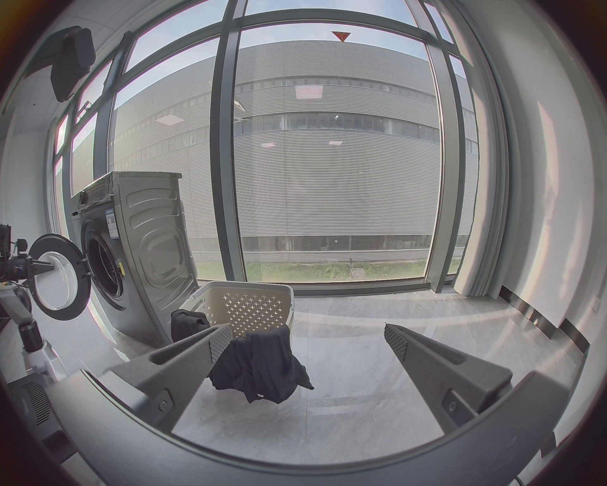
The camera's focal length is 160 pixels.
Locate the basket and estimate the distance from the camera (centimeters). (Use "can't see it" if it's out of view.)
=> <243, 306>, 66.0 centimetres
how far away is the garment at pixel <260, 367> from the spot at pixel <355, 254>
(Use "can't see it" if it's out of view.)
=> Somewhere around 91.5 centimetres.
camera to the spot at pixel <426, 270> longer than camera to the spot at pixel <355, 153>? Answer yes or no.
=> yes
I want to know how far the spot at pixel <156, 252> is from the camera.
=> 57.0 centimetres from the camera.
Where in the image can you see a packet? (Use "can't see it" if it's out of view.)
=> can't see it
